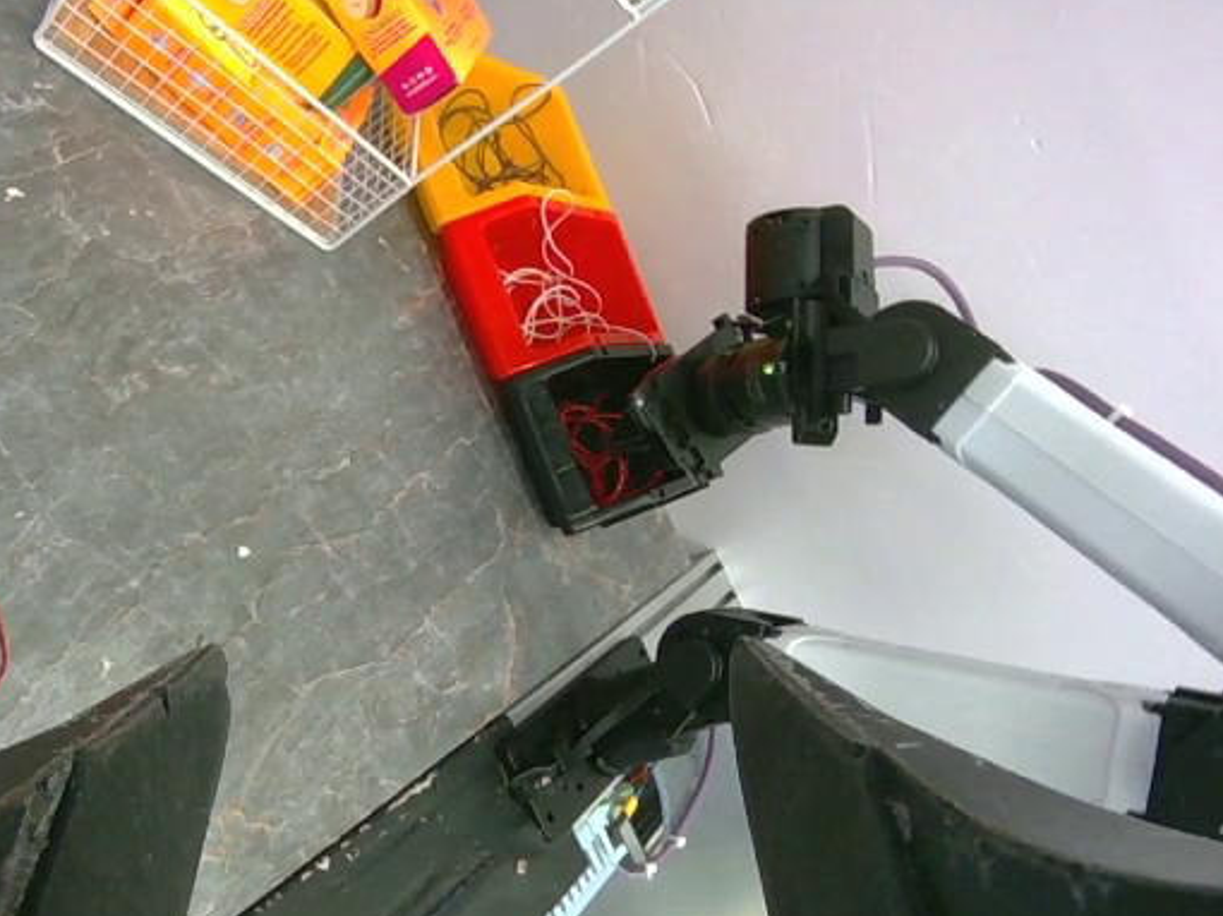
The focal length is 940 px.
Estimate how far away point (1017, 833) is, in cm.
7.4
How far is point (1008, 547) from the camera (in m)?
0.760
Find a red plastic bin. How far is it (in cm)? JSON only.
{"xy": [488, 245], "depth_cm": 67.6}
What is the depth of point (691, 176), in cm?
81.2
